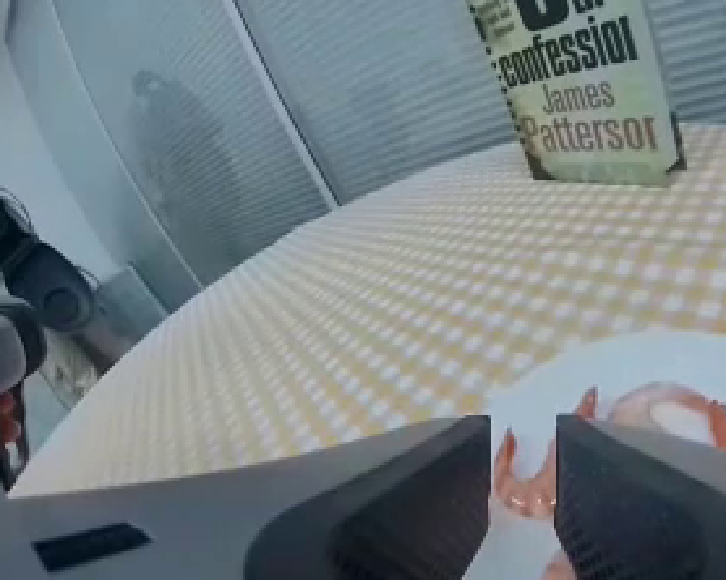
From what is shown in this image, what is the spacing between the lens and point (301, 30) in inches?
29.50

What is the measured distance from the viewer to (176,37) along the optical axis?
987mm

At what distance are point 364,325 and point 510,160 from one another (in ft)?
1.022

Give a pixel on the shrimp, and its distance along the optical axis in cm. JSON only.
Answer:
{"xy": [659, 401], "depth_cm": 11.9}

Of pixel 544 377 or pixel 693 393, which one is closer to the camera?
pixel 693 393

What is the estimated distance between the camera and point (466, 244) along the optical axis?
0.342 meters

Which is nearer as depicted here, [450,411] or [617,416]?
[617,416]

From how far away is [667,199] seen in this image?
0.217 metres

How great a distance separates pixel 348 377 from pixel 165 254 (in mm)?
1863

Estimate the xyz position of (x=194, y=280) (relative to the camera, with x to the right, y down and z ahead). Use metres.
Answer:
(-0.762, -0.028, 1.868)

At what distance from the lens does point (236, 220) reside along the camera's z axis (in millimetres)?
1331

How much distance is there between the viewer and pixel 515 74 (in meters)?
0.309

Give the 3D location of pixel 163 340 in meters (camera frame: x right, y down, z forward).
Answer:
(-0.312, 0.082, 0.642)

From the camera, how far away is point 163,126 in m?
1.267

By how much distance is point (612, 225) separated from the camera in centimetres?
23.4

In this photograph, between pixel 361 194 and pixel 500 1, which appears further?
pixel 361 194

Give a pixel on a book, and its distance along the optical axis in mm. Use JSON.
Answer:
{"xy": [570, 30], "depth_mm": 224}

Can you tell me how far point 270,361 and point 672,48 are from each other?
651 mm

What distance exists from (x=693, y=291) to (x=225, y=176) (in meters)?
1.257
